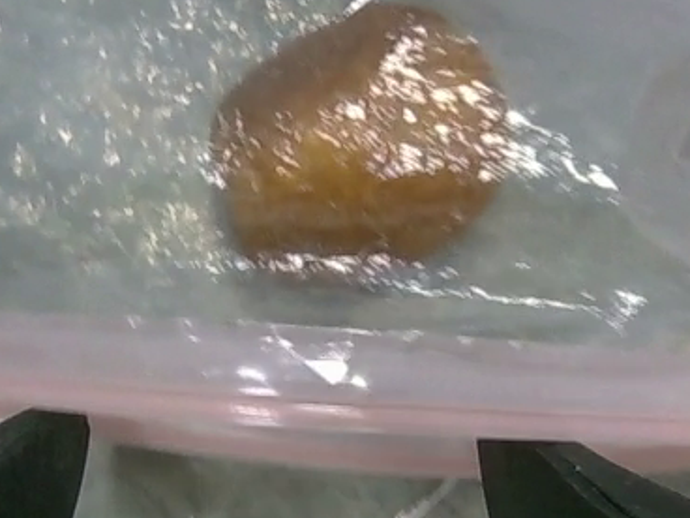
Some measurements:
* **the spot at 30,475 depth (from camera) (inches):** 5
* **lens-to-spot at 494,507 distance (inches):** 5
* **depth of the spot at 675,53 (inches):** 8
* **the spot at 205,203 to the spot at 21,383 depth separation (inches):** 1
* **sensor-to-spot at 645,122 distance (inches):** 8
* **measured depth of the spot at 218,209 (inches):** 7
